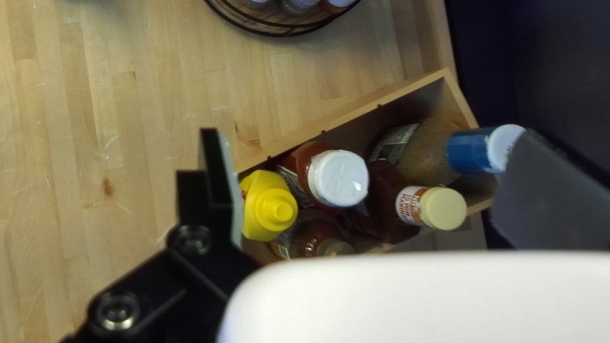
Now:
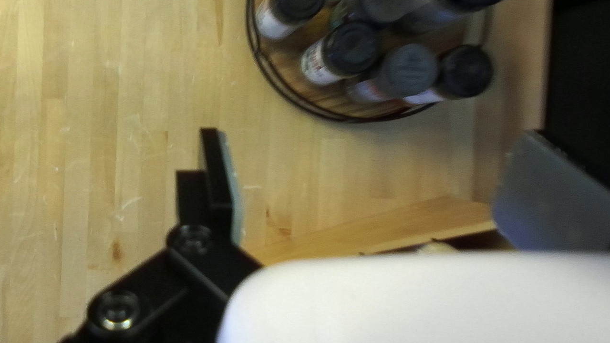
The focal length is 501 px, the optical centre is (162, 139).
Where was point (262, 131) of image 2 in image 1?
[217, 58]
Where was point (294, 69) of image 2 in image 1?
out of view
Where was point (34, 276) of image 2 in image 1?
[34, 226]
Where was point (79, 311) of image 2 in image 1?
[82, 250]
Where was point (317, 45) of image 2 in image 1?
out of view
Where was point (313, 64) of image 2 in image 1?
out of view
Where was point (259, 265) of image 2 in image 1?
on the gripper
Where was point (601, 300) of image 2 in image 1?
on the gripper
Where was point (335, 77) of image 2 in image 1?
out of view
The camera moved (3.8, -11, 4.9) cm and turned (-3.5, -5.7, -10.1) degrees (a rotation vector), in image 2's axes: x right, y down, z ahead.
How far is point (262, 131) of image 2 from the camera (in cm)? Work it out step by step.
Match in image 1: (217, 58)
Lens distortion: small
Without the rotation = (217, 58) rotated by (3.5, 5.7, 10.1) degrees = (285, 40)
Shift in y = 40 - 131 = -91 px
Pixels from centre = 40 - 139 = -99 px
Depth = (focal length * move down - pixels from centre * move ahead) / shift = (501 * (-11) - (-99) * 4.9) / (-91) = (-5511 - (-485.1)) / (-91) = -5025.9 / (-91) = 55.2 cm
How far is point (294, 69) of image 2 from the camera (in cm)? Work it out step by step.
Match in image 1: out of view, so can't triangulate
Depth ≈ 52.4 cm
